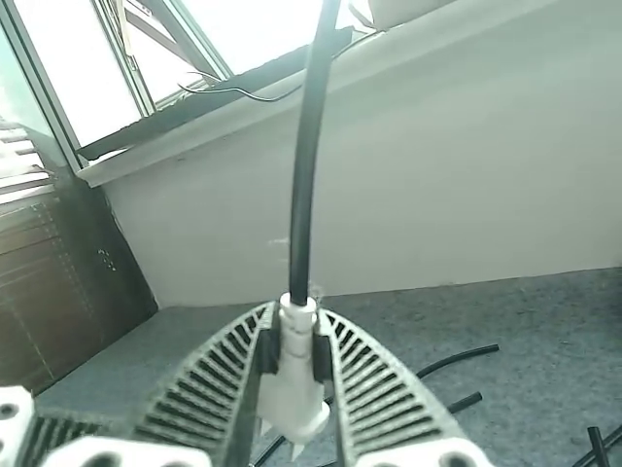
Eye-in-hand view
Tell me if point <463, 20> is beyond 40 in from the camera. No.
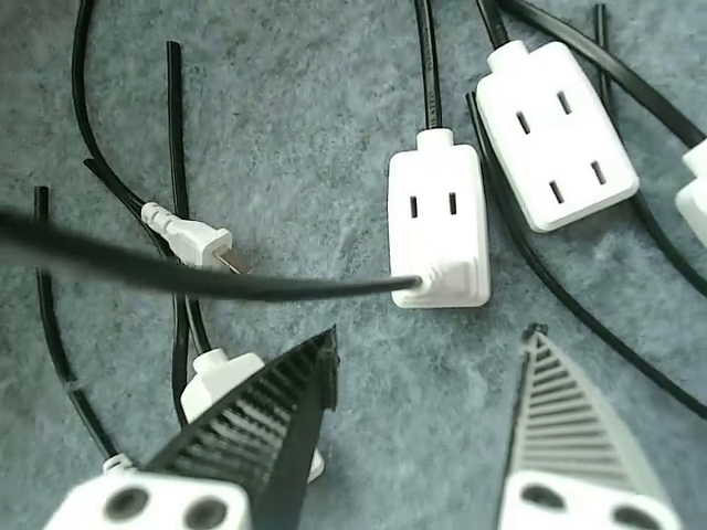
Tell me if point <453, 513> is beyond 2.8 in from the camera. Yes.
